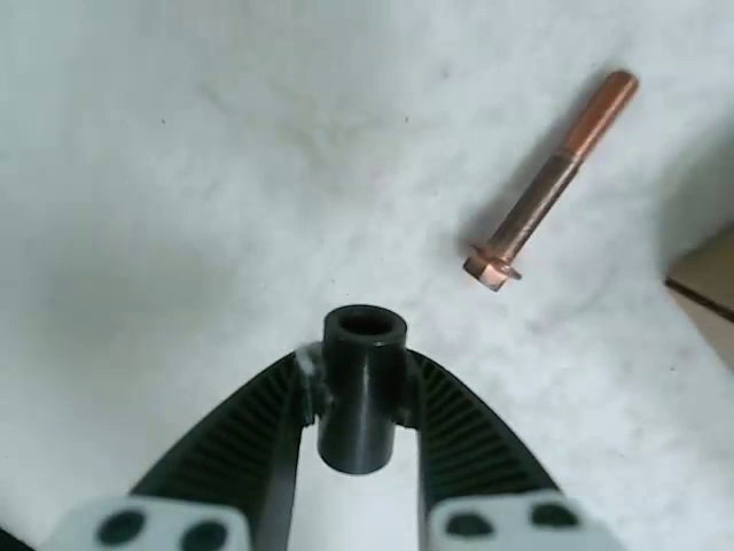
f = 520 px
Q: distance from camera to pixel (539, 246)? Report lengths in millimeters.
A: Approx. 164 millimeters.
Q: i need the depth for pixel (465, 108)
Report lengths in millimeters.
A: Approx. 152 millimeters.
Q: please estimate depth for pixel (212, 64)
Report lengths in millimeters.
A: Approx. 153 millimeters.
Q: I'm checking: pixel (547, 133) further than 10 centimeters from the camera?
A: Yes.
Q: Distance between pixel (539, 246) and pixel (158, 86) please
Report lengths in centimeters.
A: Approx. 12.7 centimeters.
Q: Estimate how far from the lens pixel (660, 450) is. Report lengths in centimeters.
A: Approx. 18.7 centimeters.
